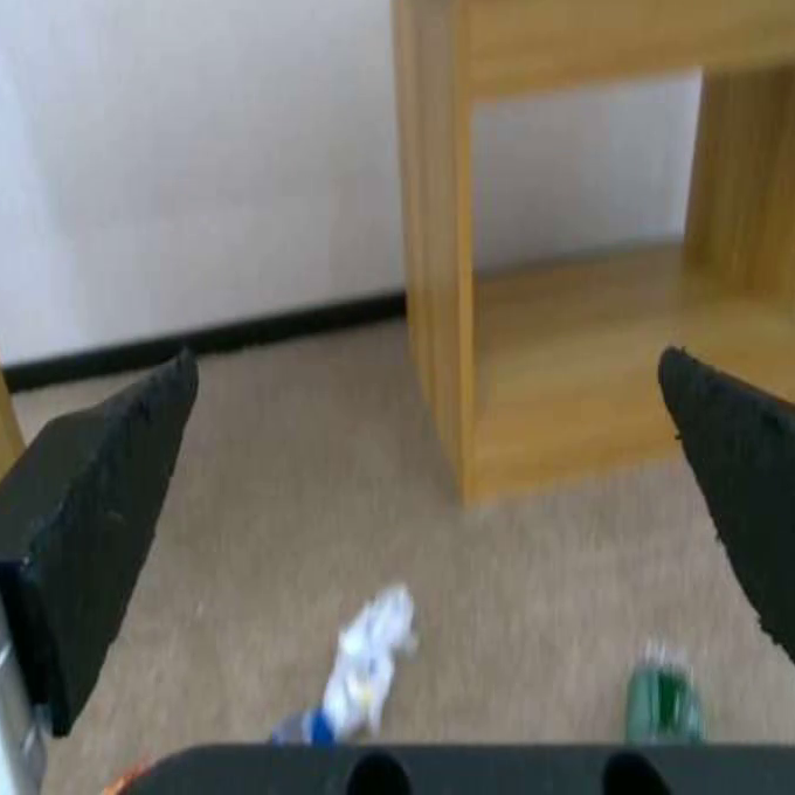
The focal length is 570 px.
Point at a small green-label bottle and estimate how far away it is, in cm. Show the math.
Pixel: (663, 699)
Edge pixels: (626, 695), (698, 692)
Size in the image = √((698 - 626)² + (695 - 692)²) = 72 px
Real size ≈ 5.9 cm
Distance from the camera = focal length · real size / size in the image = 570 · 5.9 / 72 = 46.7 cm
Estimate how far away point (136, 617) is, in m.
0.66
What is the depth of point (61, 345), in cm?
105.8
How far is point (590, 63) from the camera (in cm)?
57.5
